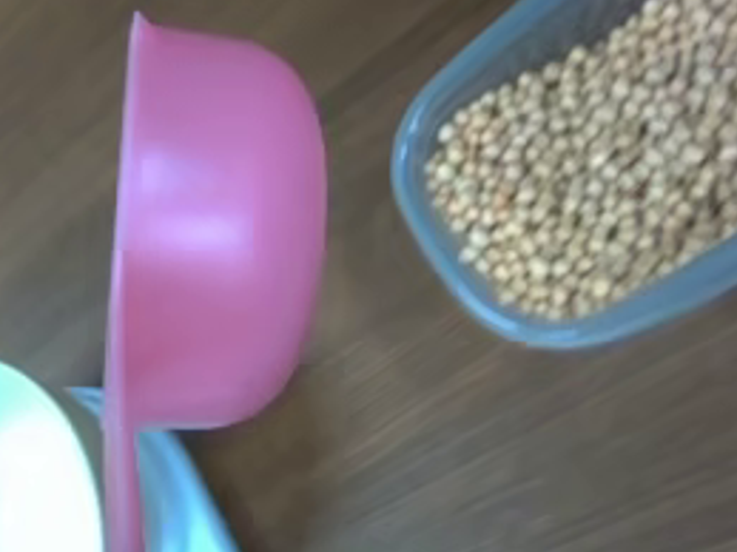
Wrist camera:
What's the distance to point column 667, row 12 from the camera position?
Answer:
372 mm
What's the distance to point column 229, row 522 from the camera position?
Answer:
444 mm
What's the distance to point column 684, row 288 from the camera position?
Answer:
325 mm
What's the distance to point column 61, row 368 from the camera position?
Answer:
496 mm
